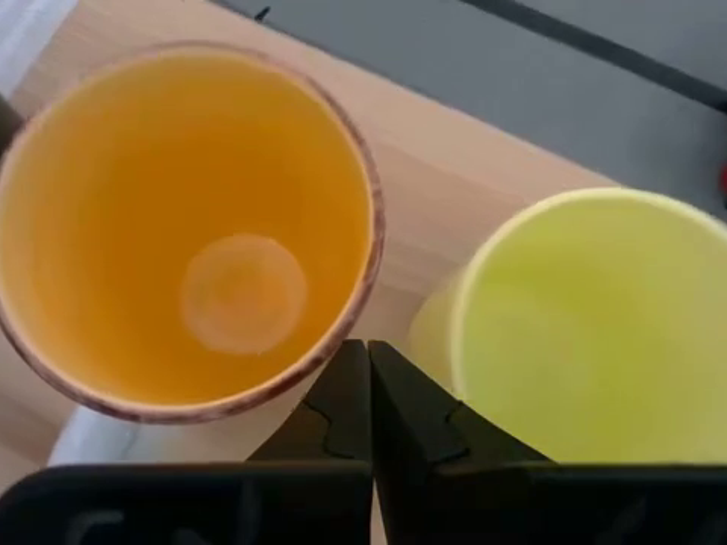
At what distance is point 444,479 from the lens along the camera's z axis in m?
0.06

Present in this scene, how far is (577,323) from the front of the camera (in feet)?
0.63

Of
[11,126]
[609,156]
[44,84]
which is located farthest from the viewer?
[609,156]

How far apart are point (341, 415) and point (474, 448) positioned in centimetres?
1.9

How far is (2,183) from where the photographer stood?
94 mm

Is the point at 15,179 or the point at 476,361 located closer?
the point at 15,179

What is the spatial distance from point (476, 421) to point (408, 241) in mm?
148

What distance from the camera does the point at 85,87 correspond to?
101mm

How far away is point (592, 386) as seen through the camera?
0.19 meters

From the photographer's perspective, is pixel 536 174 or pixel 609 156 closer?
pixel 536 174

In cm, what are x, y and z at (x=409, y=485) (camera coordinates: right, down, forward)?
(0.7, 3.1, 7.2)

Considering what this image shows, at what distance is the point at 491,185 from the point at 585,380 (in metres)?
0.09

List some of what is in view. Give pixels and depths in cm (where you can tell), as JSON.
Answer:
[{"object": "yellow mug", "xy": [618, 327], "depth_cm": 17.3}, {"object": "orange mug", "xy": [187, 227]}]

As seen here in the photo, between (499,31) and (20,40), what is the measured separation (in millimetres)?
1434

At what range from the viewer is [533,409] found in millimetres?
200

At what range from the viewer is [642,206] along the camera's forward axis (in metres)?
0.13

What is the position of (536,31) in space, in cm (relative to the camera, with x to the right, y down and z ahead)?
(49.2, -68.9, 143.6)

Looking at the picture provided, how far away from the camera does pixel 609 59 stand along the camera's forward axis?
143.7cm
